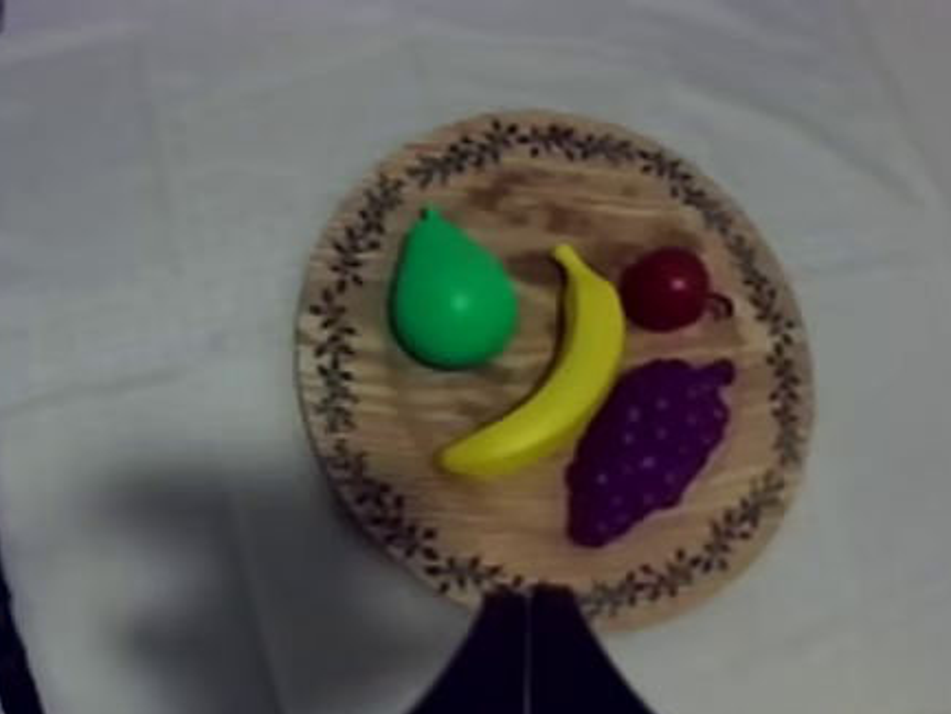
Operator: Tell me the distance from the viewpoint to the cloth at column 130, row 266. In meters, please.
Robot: 0.404 m
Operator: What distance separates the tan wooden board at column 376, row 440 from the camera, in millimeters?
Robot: 424 mm
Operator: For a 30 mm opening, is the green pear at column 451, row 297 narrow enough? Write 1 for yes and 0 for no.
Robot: 0
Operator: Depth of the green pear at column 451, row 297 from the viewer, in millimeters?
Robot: 413 mm
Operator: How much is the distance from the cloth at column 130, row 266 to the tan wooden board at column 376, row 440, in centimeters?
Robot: 16.3 cm
